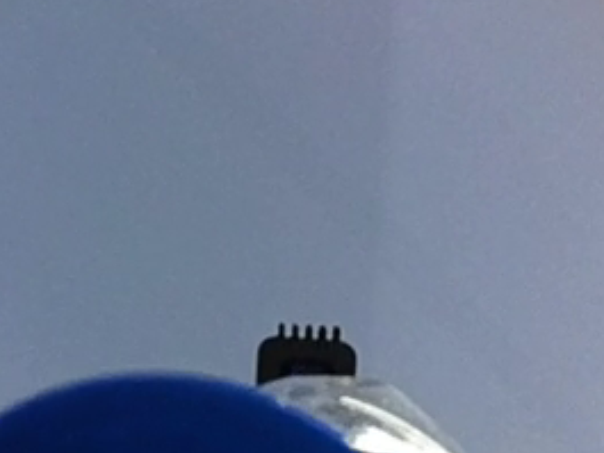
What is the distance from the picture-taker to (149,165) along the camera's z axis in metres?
0.70

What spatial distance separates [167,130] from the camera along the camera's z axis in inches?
27.66

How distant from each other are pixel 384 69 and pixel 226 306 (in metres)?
0.27

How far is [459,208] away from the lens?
28.40 inches

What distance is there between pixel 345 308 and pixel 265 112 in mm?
195

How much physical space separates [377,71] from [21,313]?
1.321 ft

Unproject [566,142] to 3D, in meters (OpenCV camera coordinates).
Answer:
(0.262, -0.081, 0.735)

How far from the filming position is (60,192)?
0.69m

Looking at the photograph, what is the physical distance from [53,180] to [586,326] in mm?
529

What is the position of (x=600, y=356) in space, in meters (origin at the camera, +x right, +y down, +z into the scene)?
(0.296, 0.129, 0.724)

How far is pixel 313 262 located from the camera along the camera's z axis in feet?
2.32

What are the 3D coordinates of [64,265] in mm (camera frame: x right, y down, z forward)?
(-216, 37, 686)

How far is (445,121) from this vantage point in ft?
2.38

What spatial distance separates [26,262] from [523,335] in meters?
0.47

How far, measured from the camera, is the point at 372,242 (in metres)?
0.71

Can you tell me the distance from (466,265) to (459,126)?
0.13 meters

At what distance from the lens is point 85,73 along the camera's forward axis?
69.9 cm

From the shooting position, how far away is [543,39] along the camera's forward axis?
2.432 feet
